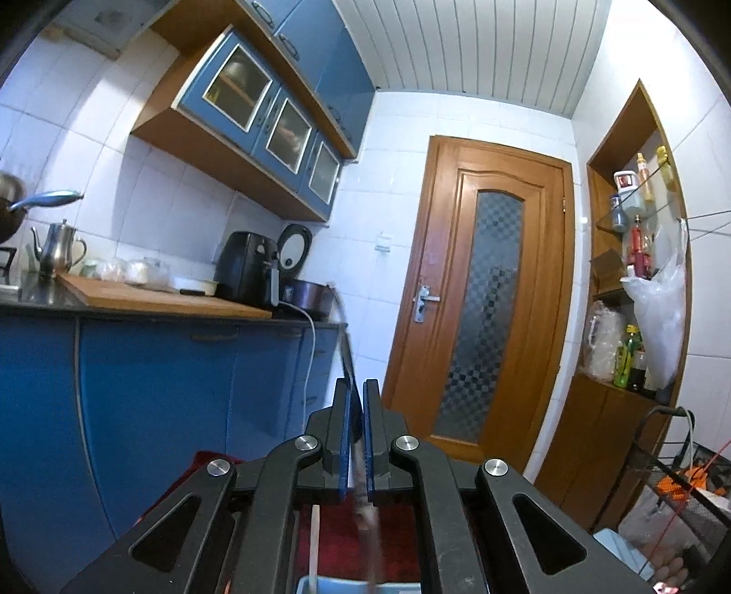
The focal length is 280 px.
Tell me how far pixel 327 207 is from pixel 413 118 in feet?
2.611

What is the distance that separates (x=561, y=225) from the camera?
1.200 meters

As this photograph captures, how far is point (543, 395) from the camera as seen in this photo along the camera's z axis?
1140 millimetres

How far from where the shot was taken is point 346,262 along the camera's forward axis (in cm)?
151.0

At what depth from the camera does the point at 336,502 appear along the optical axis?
63mm

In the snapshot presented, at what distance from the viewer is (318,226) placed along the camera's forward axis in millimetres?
1577

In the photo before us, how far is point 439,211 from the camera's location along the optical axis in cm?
137.9

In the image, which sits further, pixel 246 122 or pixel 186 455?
pixel 246 122

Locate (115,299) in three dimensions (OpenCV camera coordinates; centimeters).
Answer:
(-44.2, -0.4, 35.7)

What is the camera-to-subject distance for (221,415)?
68.7cm

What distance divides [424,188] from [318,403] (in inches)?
49.24

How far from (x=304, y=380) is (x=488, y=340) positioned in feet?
2.866

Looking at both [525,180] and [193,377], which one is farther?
[525,180]

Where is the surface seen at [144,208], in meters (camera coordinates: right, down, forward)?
(-0.799, -0.337, 0.767)

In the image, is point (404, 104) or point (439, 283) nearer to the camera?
point (439, 283)

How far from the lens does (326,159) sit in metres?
1.372

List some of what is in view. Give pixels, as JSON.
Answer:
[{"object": "blurred chopstick", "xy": [348, 352]}]

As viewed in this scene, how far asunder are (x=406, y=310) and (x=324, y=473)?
1325 mm
